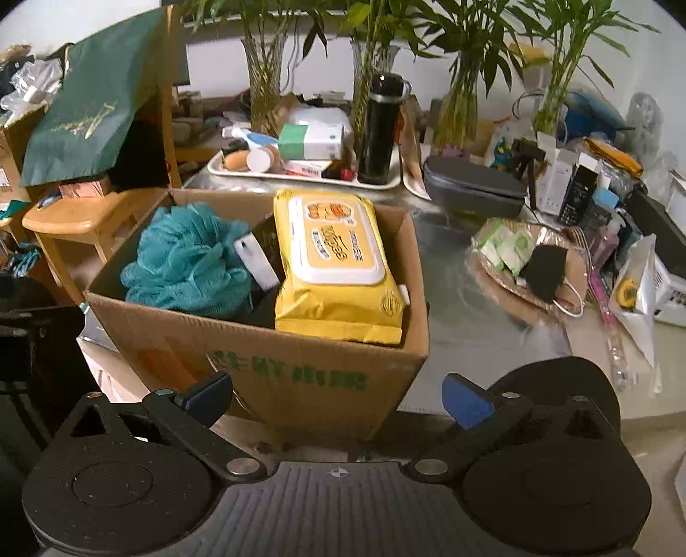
distance camera to point (427, 421) = 13 inches
point (452, 99) z-depth = 24 inches
which farther point (320, 215) vs point (293, 442) = point (293, 442)
depth of point (262, 367) = 8 inches
farther of point (154, 139) and point (171, 368) = point (154, 139)
measured distance point (427, 421) to point (154, 139) = 37 inches
